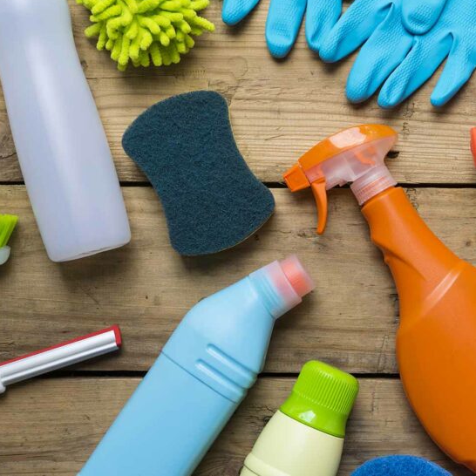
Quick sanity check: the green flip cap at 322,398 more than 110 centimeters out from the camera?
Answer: no
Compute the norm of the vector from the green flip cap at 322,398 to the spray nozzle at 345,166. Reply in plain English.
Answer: Straight line: 16.1 centimeters.
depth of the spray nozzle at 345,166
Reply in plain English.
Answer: Its depth is about 67.5 centimeters.
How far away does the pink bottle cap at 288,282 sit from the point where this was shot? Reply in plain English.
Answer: It's 66.6 centimeters away.
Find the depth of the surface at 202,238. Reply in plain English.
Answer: The depth is 68.3 centimeters.
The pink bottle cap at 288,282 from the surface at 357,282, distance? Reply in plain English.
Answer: I'd say 6.3 centimeters.
